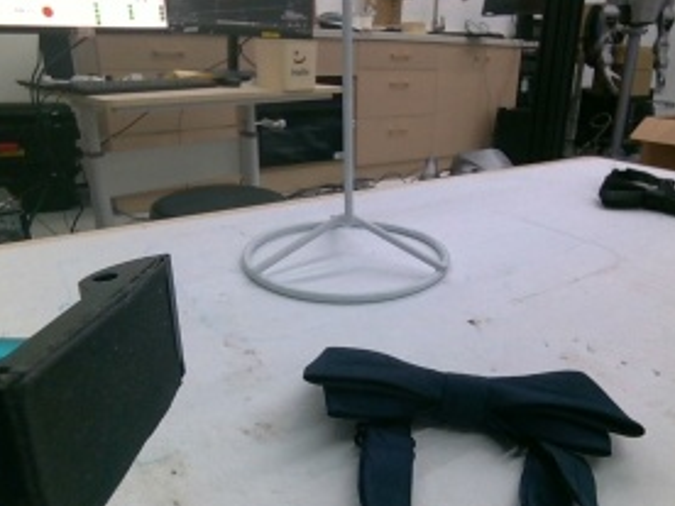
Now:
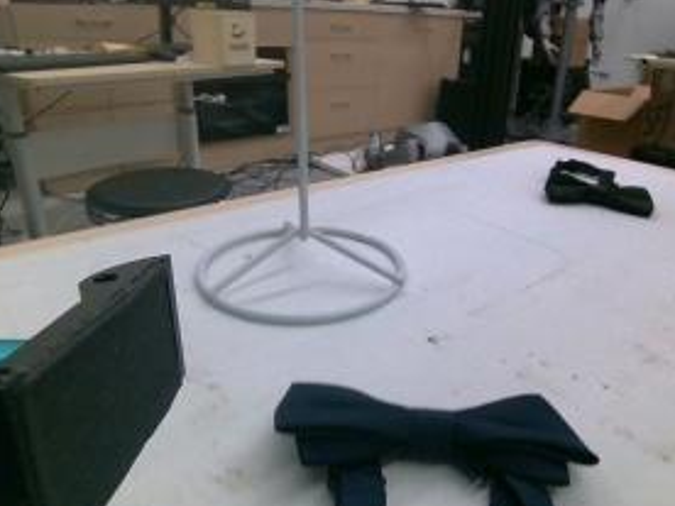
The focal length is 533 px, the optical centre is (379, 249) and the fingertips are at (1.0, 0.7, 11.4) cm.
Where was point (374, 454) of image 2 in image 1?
[405, 414]
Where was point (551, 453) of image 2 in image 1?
[592, 421]
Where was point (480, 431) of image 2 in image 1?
[516, 395]
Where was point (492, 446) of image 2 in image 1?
[529, 411]
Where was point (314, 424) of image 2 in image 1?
[344, 375]
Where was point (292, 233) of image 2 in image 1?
[336, 219]
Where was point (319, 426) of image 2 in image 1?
[349, 378]
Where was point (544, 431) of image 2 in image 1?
[584, 400]
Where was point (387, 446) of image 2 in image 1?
[418, 406]
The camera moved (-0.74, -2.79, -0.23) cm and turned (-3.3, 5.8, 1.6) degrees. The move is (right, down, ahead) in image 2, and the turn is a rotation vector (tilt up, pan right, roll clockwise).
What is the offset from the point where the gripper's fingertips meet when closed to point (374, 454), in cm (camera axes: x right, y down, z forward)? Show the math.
Same point in image 1: (405, 414)
Lens distortion: small
Corrected for the turn = (405, 414) rotated by (3.3, -5.8, -1.6) degrees = (355, 381)
Parallax in y = 381 - 454 = -73 px
Pixels from centre = 381 - 249 = 132 px
Depth = (focal length · move down - pixels from centre · move ahead) / parallax = (533 · (-2.79) - 132 · (-0.23)) / (-73) = (-1487.07 - (-30.36)) / (-73) = -1456.71 / (-73) = 20.0 cm
Right of the camera = (x - centre x) · depth / focal length = (374 - 379) · 20.0 / 533 = -0.2 cm
Down from the camera = (y - centre y) · depth / focal length = (454 - 249) · 20.0 / 533 = 7.7 cm
From the fingertips = (right, down, depth) - fingertips = (-0.2, 7.7, 20.0) - (1.0, 0.7, 11.4) = (-1.2, 7.0, 8.6) cm
Is that point where the fingertips would close? no
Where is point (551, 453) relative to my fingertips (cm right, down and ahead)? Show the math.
Same point in image 1: (592, 421)
Lens distortion: small
Corrected for the turn = (592, 421) rotated by (3.3, -5.8, -1.6) degrees = (533, 378)
Parallax in y = 378 - 453 = -75 px
Pixels from centre = 378 - 249 = 129 px
Depth = (focal length · move down - pixels from centre · move ahead) / parallax = (533 · (-2.79) - 129 · (-0.23)) / (-75) = (-1487.07 - (-29.67)) / (-75) = -1457.4 / (-75) = 19.4 cm
Right of the camera = (x - centre x) · depth / focal length = (551 - 379) · 19.4 / 533 = 6.3 cm
Down from the camera = (y - centre y) · depth / focal length = (453 - 249) · 19.4 / 533 = 7.4 cm
From the fingertips = (right, down, depth) - fingertips = (6.3, 7.4, 19.4) - (1.0, 0.7, 11.4) = (5.3, 6.7, 8.0) cm
Is that point where the fingertips would close? no
